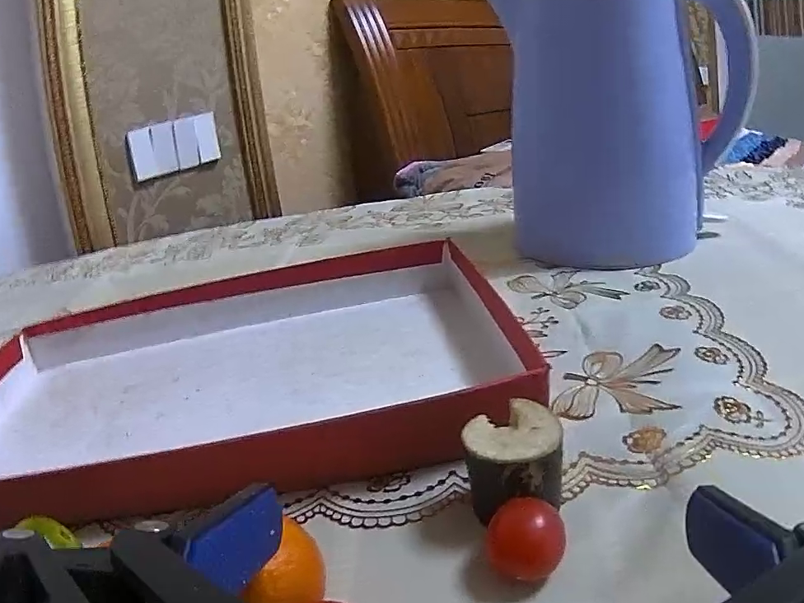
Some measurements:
Prompt: Suppose a sound pulse were emitted from the camera. Which would it hit later, the red tomato located at (525, 533) or the blue kettle?
Response: The blue kettle.

Prompt: Laying a cloth over one half of the frame, right or left, which half leaves the blue kettle covered?
Response: Right.

